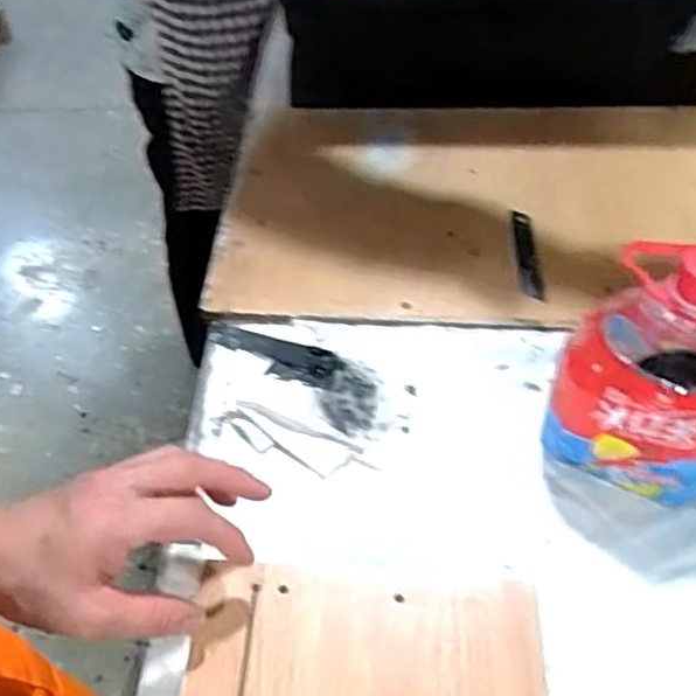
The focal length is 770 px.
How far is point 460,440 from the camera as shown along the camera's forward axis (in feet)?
1.674

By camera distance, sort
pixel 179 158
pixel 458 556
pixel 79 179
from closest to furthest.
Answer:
pixel 458 556 < pixel 179 158 < pixel 79 179

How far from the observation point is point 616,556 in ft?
1.532

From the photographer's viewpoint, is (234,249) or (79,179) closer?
(234,249)

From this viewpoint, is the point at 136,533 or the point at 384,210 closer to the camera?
the point at 136,533

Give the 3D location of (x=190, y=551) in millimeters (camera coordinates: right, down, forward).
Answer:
(-98, 128, 470)

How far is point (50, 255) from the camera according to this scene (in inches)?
70.58

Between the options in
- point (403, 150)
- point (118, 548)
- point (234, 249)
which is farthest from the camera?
point (403, 150)

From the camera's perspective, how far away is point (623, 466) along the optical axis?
0.473 meters

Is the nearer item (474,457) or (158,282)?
(474,457)

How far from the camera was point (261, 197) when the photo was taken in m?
0.662

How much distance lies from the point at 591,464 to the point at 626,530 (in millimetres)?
44

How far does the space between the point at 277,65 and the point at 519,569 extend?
1.614ft

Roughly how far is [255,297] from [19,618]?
0.306m

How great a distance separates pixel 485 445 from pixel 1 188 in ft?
5.931

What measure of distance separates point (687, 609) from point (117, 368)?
1331 mm

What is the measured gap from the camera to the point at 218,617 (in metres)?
0.410

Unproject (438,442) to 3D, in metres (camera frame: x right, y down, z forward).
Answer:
(0.059, 0.062, 0.512)

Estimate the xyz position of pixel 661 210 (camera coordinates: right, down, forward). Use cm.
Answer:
(25.9, -11.3, 66.6)

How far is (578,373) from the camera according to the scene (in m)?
0.457

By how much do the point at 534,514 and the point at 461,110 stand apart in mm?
411

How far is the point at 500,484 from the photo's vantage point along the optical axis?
0.492m

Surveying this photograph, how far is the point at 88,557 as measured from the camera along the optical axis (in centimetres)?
35.5
